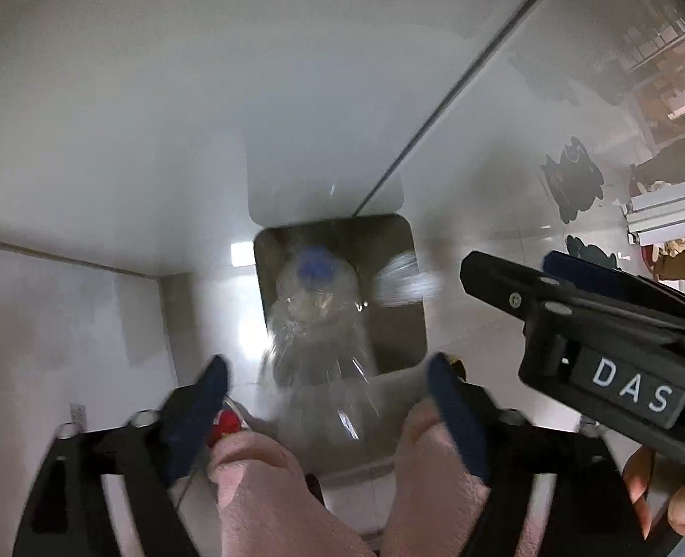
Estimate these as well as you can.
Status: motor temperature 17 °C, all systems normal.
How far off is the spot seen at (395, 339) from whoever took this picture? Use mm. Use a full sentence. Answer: The image puts the spot seen at (395, 339) at a depth of 366 millimeters.
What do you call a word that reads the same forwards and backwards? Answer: A palindrome
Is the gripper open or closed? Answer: The gripper is open, with its two black fingers spread apart.
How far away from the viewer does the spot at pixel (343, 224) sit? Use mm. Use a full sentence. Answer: The spot at pixel (343, 224) has a depth from the camera of 360 millimeters.
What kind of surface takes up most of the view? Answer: Most of the view is a smooth, shiny, pale grey surface.
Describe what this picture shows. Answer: A black gripper is seen from above with a blurry clear object with a blue top between its fingers, near a dark square with rounded corners, and someone's fuzzy pink clothing is at the bottom.
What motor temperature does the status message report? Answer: The reported motor temperature is 17 °C.
